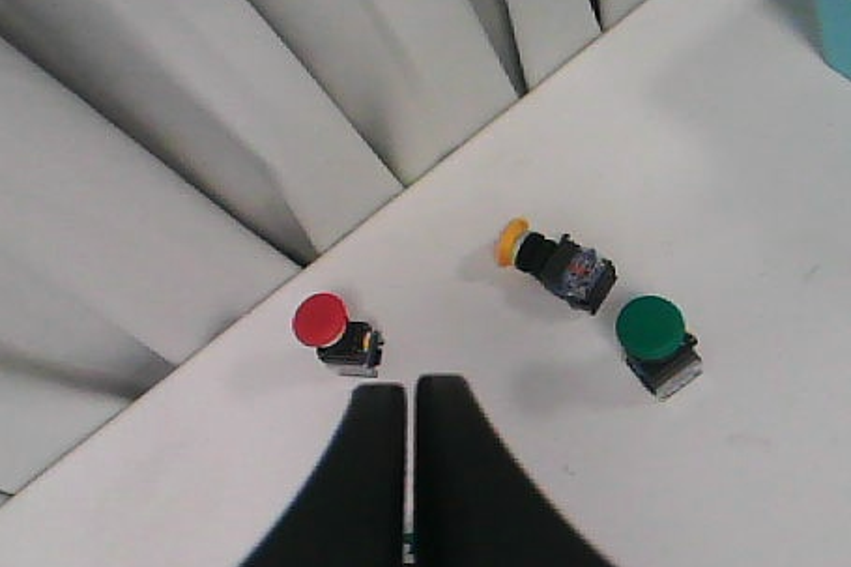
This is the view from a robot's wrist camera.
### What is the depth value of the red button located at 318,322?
0.617 m

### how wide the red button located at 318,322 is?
0.039 m

